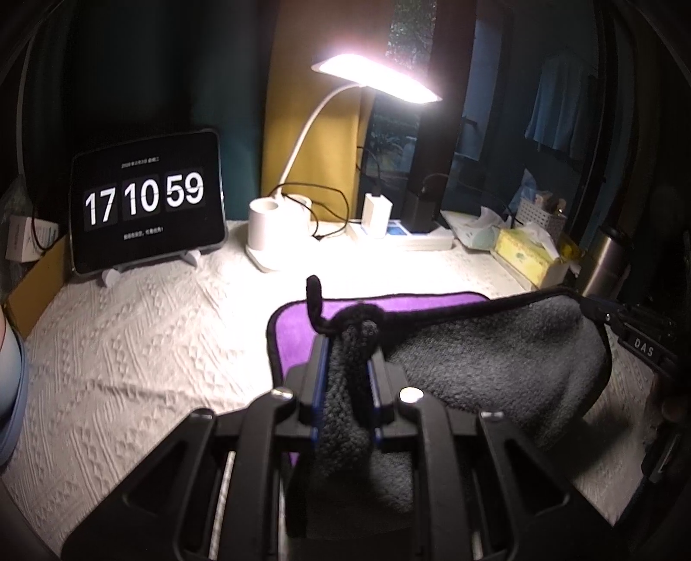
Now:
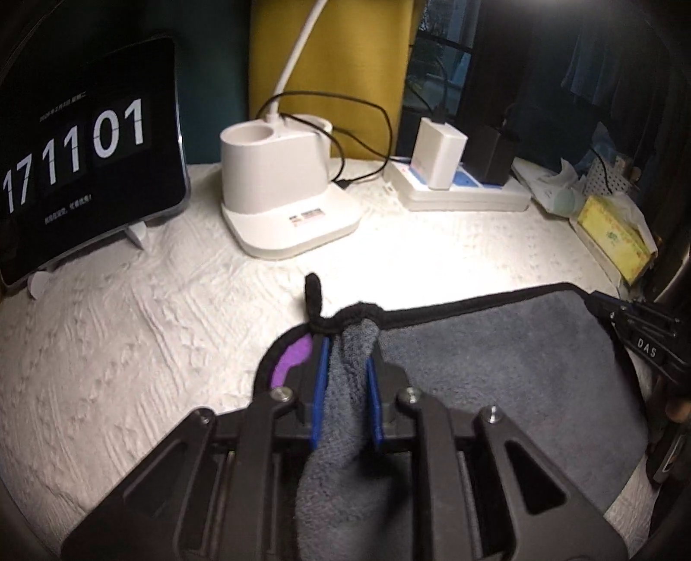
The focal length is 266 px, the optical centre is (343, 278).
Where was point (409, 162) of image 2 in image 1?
[360, 222]
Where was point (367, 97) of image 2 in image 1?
[331, 184]
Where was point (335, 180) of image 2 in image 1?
[313, 235]
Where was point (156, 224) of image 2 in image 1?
[203, 253]
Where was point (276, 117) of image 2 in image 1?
[280, 196]
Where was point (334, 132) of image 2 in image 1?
[313, 205]
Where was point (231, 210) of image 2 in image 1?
[252, 249]
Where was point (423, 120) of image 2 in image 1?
[366, 195]
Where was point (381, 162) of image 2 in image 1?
[343, 223]
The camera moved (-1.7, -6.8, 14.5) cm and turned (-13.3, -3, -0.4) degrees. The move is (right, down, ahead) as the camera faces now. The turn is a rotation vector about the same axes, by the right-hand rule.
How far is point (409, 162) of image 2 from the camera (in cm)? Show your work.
Match in image 1: (360, 222)
Lens distortion: too large to triangulate
Depth ≈ 25.5 cm
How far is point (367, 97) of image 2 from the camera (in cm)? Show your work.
Match in image 1: (331, 184)
Lens distortion: too large to triangulate
Depth ≈ 20.3 cm
